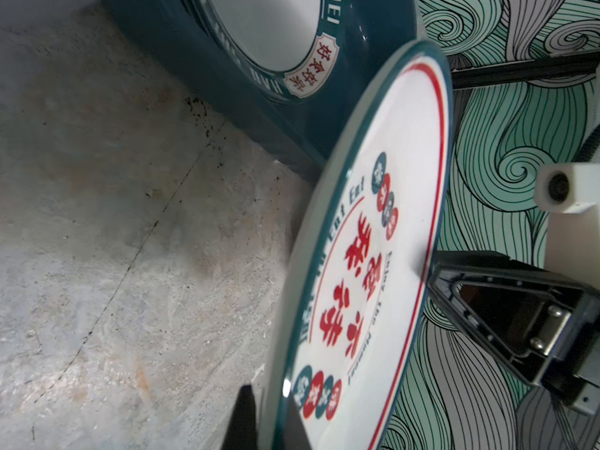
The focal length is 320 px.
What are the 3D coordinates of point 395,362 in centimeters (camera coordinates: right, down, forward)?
(5.9, 8.2, 21.7)

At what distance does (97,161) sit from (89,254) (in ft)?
0.169

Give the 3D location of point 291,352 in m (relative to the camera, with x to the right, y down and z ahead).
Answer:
(-0.002, 0.026, 0.072)

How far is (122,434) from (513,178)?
0.854 m

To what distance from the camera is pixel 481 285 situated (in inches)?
8.73

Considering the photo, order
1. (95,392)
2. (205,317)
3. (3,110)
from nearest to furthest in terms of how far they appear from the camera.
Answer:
(3,110), (95,392), (205,317)

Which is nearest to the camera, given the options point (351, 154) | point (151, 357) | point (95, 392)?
point (351, 154)

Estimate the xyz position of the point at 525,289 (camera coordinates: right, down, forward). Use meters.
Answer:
(0.137, 0.037, 0.220)

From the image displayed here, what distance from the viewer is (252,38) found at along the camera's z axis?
23.2 cm

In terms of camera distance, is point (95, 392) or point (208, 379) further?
point (208, 379)

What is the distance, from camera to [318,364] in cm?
12.5

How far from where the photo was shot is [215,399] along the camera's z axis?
0.285 meters

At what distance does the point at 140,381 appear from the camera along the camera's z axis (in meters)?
0.217

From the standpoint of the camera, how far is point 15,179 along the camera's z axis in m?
0.143

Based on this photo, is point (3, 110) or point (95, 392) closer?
point (3, 110)

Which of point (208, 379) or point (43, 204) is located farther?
point (208, 379)

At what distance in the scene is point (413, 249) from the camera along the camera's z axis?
0.206 m

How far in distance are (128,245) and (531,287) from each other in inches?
10.05

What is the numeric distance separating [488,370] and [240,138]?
0.723m

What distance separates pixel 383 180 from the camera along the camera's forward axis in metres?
0.143

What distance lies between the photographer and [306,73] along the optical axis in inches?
11.15

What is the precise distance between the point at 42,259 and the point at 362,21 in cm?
41.8

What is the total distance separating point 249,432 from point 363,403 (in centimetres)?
13.2
